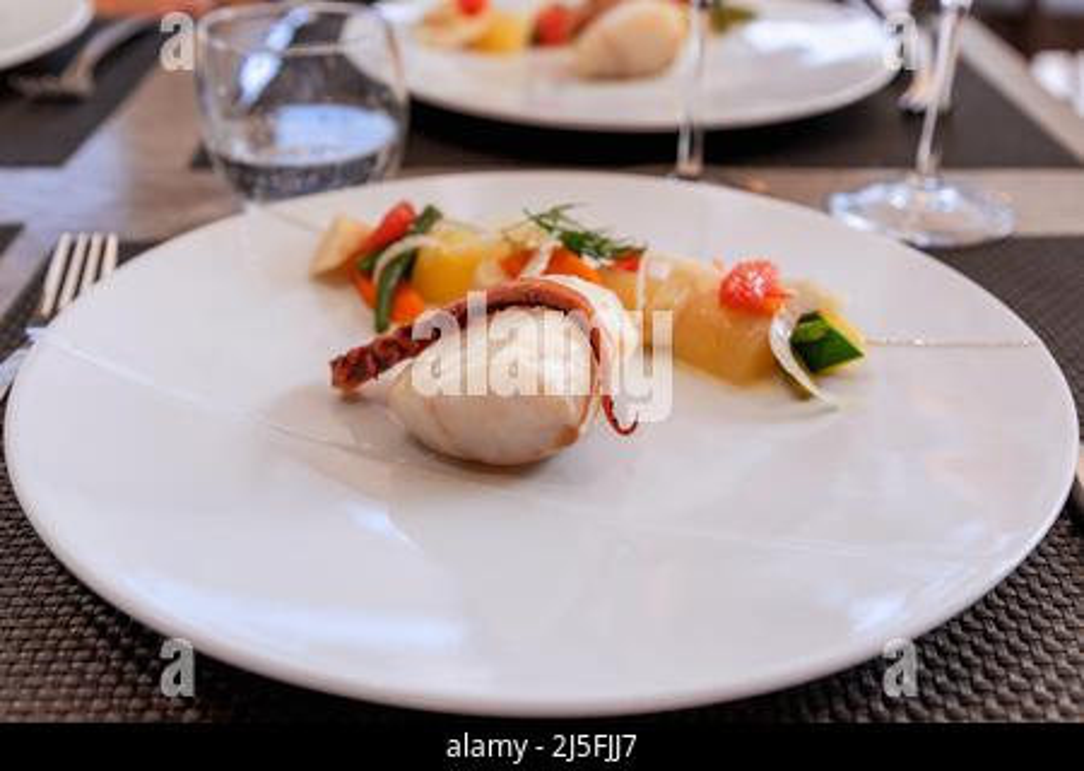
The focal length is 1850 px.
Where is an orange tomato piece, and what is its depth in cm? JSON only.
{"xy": [752, 287], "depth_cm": 57.5}
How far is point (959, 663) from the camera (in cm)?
47.9
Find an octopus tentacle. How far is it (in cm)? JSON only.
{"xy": [458, 312], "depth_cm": 54.3}
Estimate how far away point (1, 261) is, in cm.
68.3
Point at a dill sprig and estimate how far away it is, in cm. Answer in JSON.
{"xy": [581, 234], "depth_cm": 60.0}
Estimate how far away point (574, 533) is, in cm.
48.6
